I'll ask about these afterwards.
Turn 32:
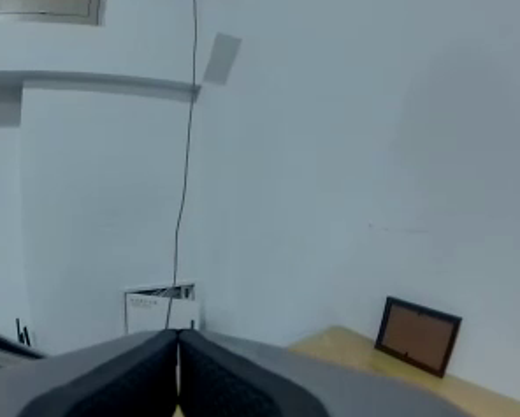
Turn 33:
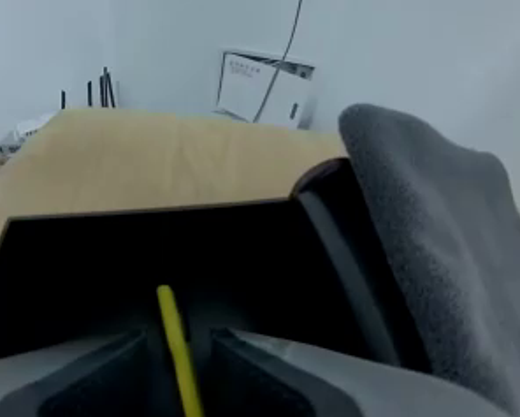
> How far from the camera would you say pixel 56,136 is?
200 millimetres
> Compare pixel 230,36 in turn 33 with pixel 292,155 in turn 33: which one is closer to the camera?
pixel 292,155 in turn 33
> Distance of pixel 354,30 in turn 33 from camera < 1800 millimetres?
yes
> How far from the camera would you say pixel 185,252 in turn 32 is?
998 millimetres
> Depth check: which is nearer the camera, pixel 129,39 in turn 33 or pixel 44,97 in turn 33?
pixel 129,39 in turn 33
